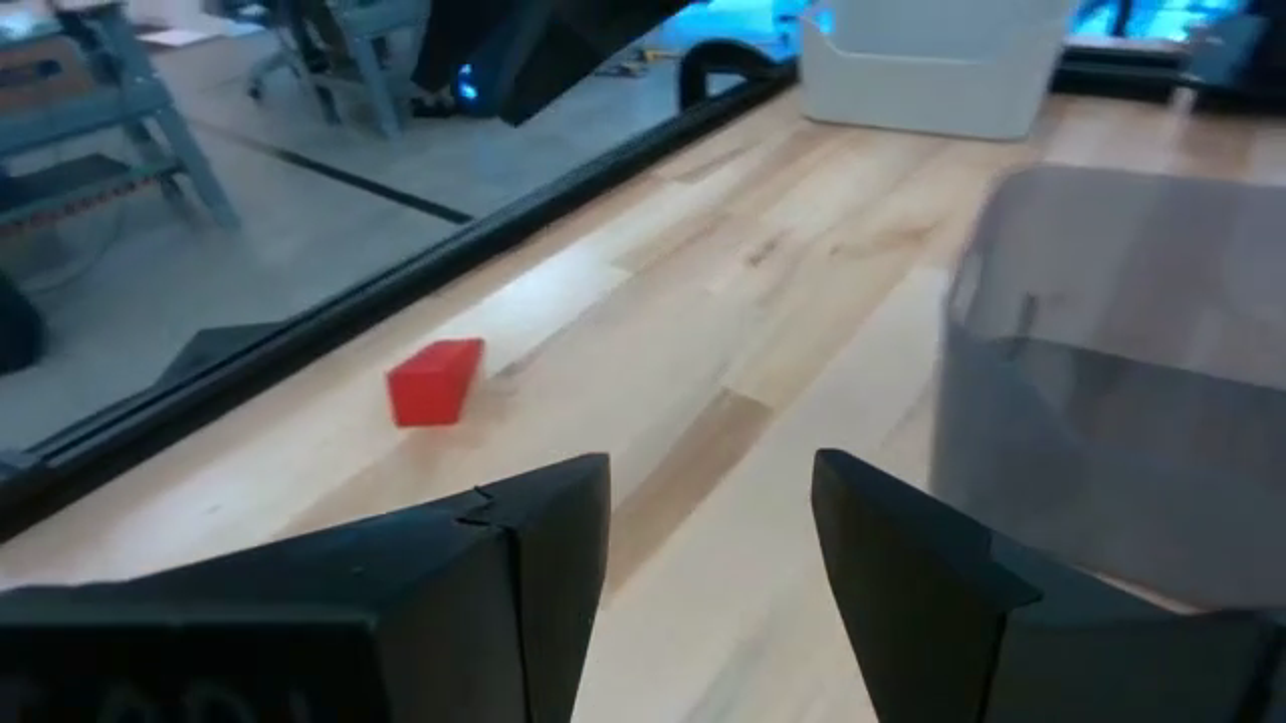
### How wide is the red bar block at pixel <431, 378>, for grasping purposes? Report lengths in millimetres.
~38 millimetres.

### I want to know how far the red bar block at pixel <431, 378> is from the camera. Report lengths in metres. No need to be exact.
~0.30 metres.

